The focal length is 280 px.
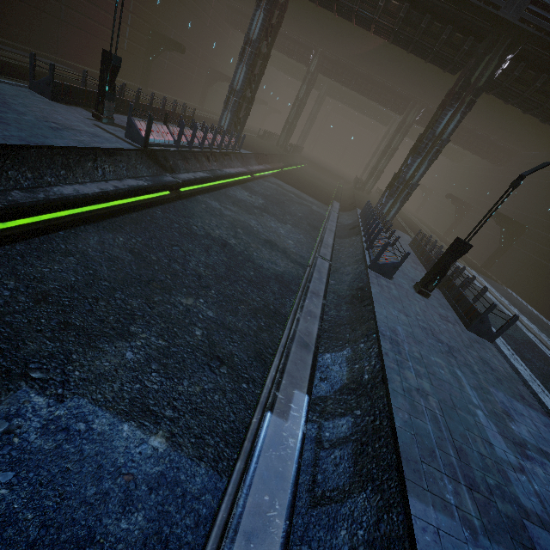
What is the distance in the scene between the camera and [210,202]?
1246cm

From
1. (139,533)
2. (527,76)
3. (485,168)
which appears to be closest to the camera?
(139,533)

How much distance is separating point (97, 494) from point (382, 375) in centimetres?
494

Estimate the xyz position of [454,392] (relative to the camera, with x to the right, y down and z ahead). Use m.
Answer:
(3.98, 2.60, 6.11)

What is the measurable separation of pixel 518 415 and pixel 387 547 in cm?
549

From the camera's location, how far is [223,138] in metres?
17.0

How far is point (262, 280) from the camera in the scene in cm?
872

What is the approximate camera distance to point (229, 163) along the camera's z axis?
1864 centimetres

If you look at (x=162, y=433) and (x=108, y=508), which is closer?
(x=108, y=508)

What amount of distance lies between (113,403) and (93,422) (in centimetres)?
33

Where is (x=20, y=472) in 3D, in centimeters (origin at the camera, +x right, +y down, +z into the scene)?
(-279, 216, 302)

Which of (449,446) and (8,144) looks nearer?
(449,446)

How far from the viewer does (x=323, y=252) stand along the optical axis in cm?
1124

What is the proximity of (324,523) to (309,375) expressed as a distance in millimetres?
2033

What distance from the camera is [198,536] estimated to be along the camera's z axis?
3.21 m

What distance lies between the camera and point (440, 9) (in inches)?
587

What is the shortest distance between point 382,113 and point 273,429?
54.8 meters

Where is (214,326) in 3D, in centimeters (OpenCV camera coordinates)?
(-135, 114, 614)

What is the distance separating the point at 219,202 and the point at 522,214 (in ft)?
97.5

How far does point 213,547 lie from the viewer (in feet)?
9.96

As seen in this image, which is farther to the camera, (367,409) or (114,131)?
(114,131)

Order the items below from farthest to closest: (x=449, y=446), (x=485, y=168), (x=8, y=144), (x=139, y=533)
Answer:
(x=485, y=168)
(x=8, y=144)
(x=449, y=446)
(x=139, y=533)

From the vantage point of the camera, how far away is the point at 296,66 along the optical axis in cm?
4656
